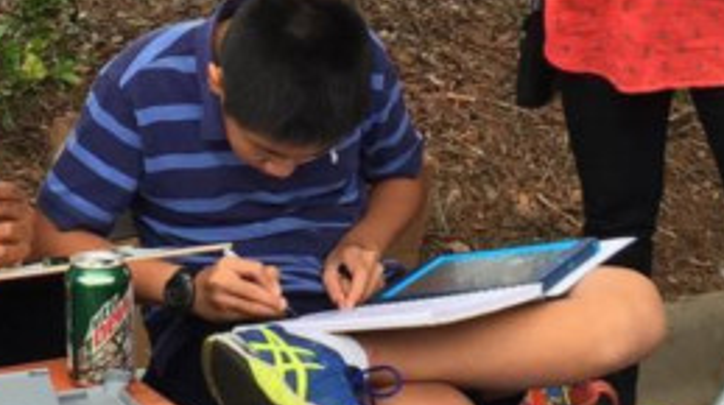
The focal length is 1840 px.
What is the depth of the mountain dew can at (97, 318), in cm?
263.1
